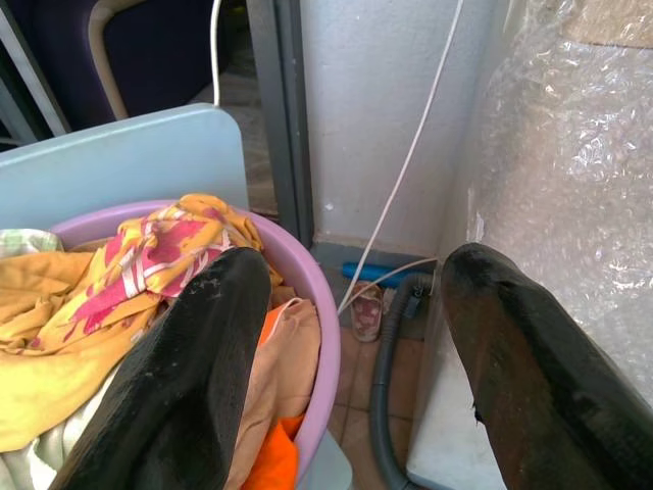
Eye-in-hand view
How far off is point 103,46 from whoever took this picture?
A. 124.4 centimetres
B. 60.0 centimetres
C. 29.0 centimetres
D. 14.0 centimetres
A.
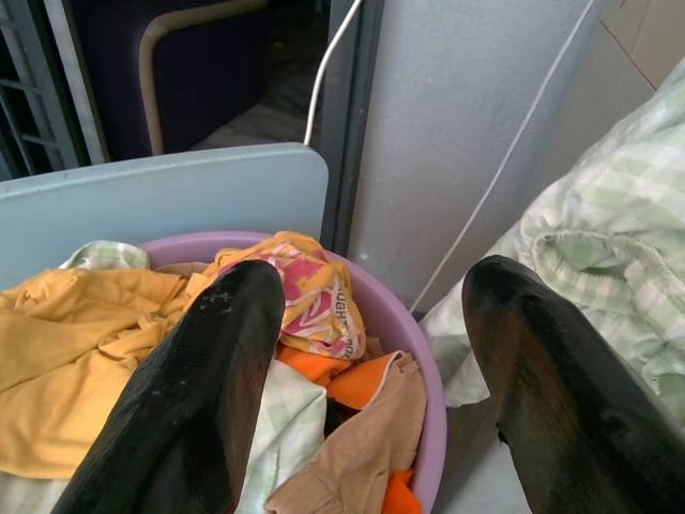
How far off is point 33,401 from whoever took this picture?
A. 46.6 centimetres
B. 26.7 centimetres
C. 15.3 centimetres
B.
